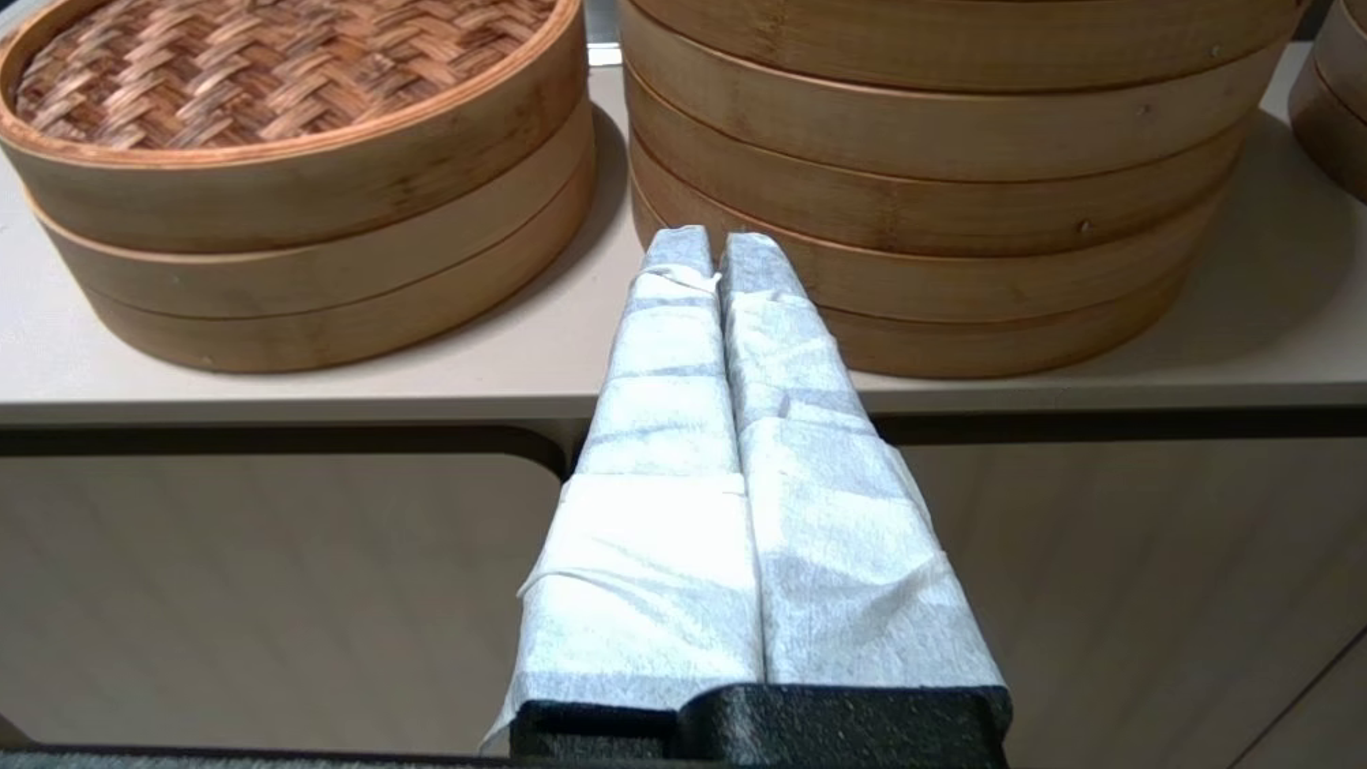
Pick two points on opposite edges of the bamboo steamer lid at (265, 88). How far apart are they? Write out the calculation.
True size ≈ 23.7 cm
Opposite edges: (0, 141), (582, 25)
Size in the image = √((582 − 0)² + (141 − 25)²) = 593 px
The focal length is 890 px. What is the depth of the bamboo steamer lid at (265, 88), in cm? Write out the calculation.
Depth = focal length × true size ÷ size in the image = 890 × 23.7 ÷ 593 = 35.6 cm
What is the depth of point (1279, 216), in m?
0.408
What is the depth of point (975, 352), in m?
0.349
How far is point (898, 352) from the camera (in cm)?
35.5
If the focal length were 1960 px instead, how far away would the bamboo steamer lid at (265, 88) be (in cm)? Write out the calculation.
Depth = focal length × true size ÷ size in the image = 1960 × 23.7 ÷ 593 = 78.3 cm
